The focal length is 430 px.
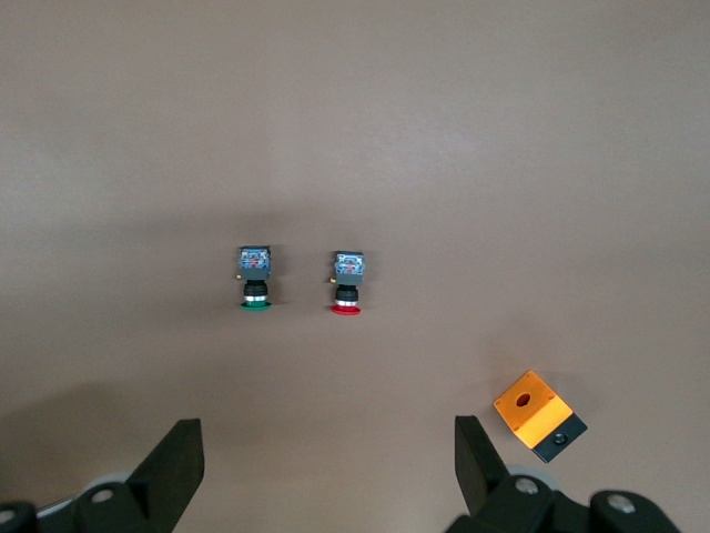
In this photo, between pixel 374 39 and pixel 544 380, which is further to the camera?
pixel 544 380

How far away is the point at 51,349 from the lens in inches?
21.85

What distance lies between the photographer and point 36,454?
0.584 meters

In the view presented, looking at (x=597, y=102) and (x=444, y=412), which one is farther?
(x=444, y=412)

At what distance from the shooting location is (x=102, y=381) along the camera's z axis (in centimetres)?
56.8

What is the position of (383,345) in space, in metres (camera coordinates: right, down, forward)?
(0.035, 0.104, 0.578)

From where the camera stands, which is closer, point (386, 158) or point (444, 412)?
point (386, 158)

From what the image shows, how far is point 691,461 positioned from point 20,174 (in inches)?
39.45

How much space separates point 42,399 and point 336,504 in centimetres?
43.0

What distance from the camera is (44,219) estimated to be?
1.711ft

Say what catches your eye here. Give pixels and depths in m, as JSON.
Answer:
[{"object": "red button", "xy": [347, 281], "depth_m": 0.530}, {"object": "orange cube", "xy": [537, 412], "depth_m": 0.528}, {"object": "green button", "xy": [255, 279], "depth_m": 0.522}]

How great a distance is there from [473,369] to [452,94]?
1.178ft

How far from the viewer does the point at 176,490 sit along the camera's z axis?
0.130m

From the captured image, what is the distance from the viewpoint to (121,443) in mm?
588

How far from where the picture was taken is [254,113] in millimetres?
509

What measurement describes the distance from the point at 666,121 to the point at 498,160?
0.218 m

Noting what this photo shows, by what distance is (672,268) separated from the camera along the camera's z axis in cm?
57.5

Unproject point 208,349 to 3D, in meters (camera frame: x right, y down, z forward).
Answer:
(-0.198, 0.107, 0.566)
